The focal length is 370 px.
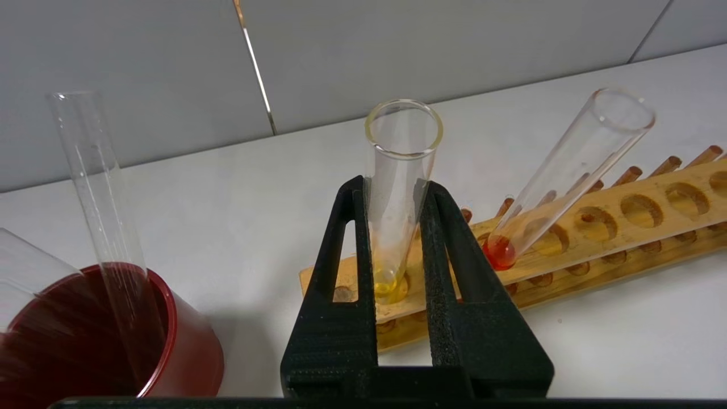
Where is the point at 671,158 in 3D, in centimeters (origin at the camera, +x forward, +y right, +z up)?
(24.0, 20.6, 2.8)

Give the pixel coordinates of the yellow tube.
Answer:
(400, 188)

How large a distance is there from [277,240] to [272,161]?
3.42 inches

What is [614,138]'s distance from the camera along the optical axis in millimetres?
105

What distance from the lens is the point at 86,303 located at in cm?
19.3

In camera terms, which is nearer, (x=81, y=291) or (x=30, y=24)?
(x=81, y=291)

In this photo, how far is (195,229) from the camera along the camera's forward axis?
1.020 ft

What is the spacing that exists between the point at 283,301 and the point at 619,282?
254 mm

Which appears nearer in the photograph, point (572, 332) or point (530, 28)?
point (572, 332)

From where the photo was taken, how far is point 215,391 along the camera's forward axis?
234mm

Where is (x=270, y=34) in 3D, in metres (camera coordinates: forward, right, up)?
(0.287, -0.071, 0.131)

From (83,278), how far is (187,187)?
158mm

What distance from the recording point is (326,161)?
1.151ft

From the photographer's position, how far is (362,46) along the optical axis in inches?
12.50

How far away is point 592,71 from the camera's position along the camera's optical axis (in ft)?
1.385

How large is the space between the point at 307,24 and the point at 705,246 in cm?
35.0

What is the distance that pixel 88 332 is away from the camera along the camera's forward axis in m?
0.199

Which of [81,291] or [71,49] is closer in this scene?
[81,291]
